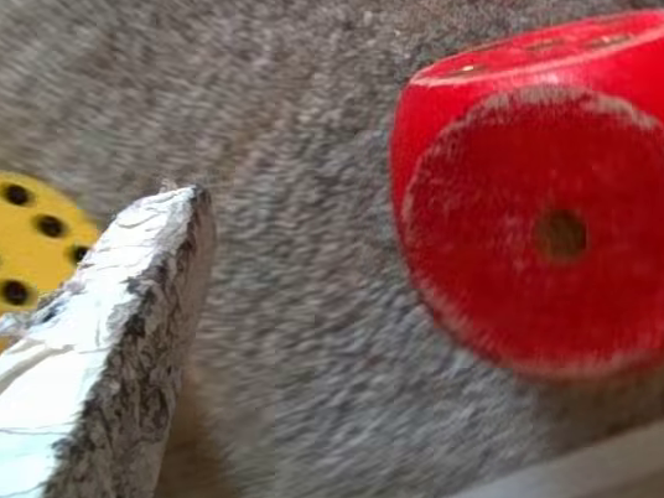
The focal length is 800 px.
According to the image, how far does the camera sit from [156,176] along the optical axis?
7.99 inches

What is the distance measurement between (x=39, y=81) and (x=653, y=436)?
0.168m

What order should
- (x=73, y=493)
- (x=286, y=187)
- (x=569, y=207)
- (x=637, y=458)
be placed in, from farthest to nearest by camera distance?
(x=286, y=187) → (x=637, y=458) → (x=569, y=207) → (x=73, y=493)

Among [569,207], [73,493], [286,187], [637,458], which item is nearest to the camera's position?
[73,493]

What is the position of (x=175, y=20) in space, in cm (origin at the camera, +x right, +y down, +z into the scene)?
(-3.4, -5.1, 18.7)

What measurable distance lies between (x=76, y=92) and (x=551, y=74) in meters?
0.135

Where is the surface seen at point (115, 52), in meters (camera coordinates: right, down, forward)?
(-0.050, -0.046, 0.197)

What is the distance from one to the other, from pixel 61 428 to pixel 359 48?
11.2cm

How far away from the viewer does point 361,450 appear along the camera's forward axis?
20.4 cm

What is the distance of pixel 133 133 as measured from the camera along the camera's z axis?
20.2cm

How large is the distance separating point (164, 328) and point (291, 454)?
0.120m

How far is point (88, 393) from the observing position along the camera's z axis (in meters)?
0.083

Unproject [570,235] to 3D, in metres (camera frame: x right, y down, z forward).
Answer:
(0.034, -0.002, 0.111)

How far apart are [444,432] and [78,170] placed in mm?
113

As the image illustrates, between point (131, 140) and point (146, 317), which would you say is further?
point (131, 140)

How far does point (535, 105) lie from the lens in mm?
108

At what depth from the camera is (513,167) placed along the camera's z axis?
0.111 meters

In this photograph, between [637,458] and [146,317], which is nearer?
[146,317]

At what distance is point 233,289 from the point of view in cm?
20.5

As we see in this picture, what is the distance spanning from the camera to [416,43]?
6.44 inches

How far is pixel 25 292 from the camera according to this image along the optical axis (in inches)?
7.43

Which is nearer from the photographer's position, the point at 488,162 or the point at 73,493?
the point at 73,493
